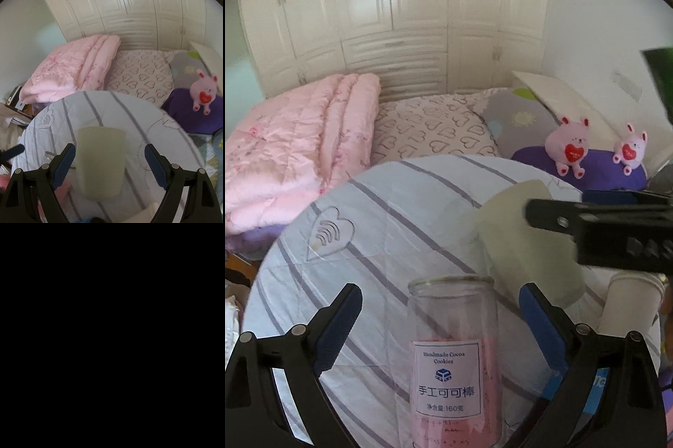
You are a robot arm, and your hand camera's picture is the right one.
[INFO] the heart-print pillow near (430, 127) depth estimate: 40 inches
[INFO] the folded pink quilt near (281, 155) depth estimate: 21 inches
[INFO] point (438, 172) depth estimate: 10 inches
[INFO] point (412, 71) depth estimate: 53 inches
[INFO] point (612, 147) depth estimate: 30 inches
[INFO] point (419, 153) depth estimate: 36 inches
